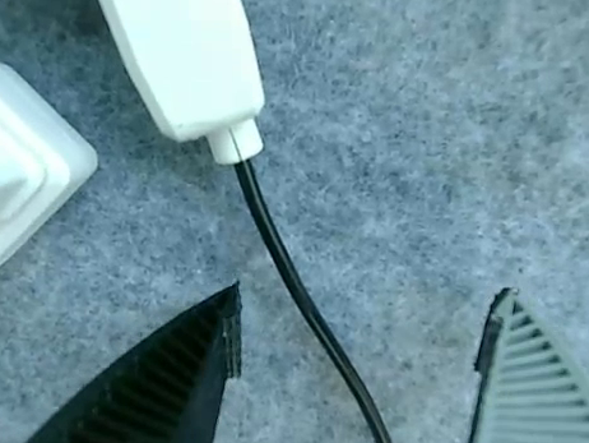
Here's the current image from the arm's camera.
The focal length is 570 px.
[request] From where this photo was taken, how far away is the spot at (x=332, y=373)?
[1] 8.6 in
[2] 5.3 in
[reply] 2
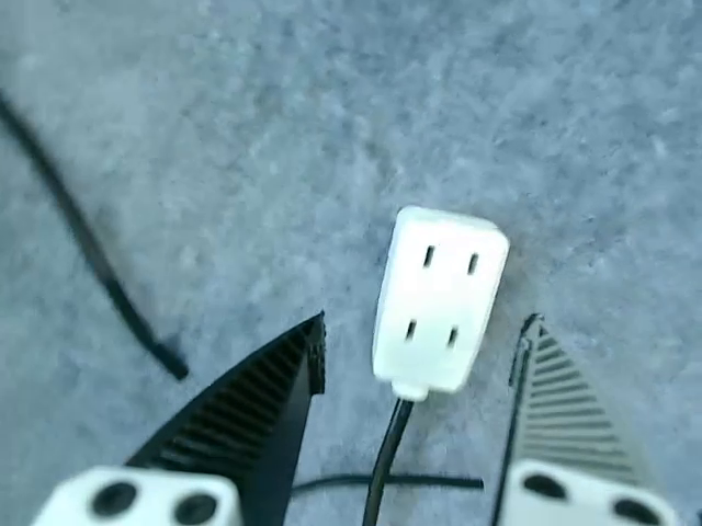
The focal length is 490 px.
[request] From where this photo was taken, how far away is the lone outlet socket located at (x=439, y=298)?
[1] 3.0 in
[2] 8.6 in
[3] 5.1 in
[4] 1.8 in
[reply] 3
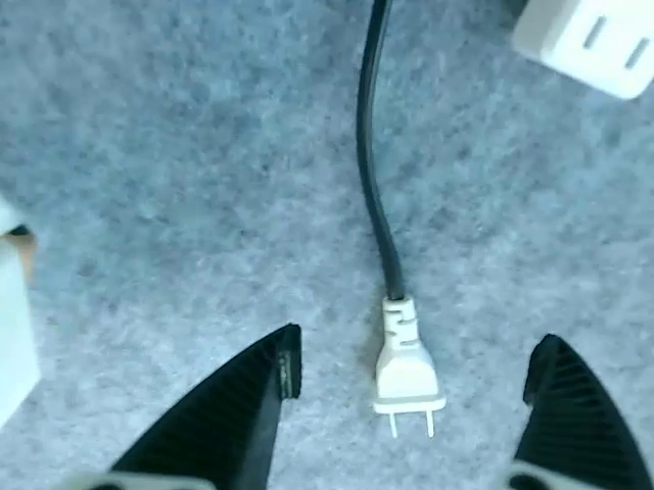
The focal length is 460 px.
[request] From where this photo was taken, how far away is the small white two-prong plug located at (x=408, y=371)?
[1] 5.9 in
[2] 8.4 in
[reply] 1
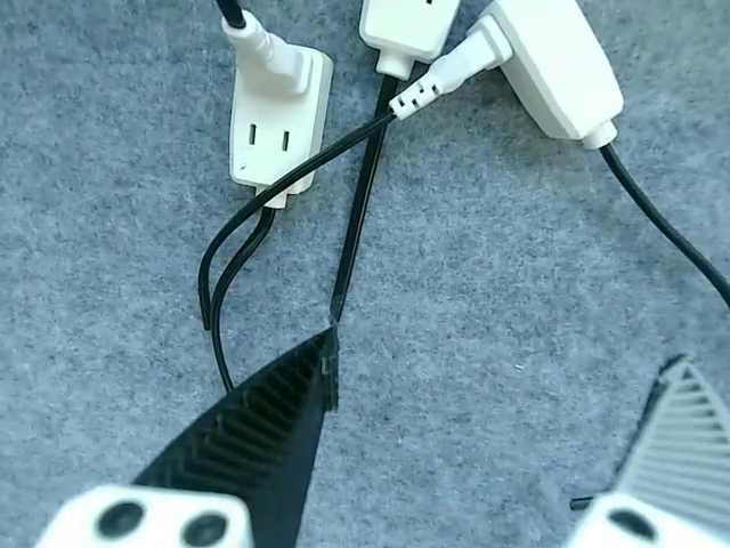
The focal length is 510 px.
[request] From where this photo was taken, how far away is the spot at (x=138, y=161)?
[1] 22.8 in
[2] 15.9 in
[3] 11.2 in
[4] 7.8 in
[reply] 4
